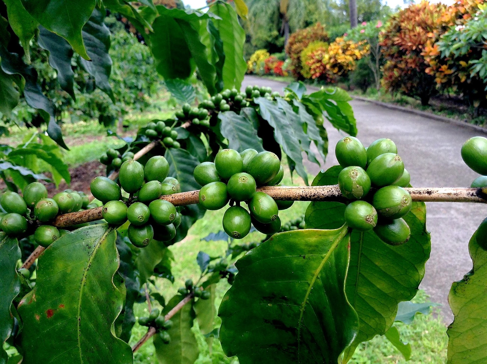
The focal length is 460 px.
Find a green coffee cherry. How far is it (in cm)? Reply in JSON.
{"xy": [392, 201], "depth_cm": 18.1}
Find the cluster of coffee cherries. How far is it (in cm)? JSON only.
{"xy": [376, 181], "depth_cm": 19.3}
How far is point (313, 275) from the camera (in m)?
0.195
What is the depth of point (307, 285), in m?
0.196
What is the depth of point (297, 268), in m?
0.196
